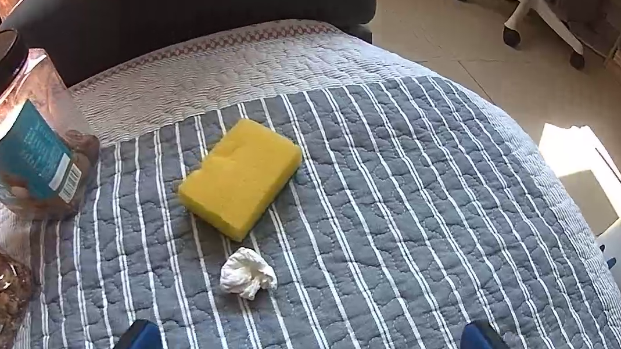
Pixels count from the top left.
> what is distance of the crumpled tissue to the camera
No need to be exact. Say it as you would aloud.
nine inches
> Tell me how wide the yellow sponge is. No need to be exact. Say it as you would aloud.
three inches
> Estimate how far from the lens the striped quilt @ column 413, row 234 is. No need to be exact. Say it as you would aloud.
ten inches
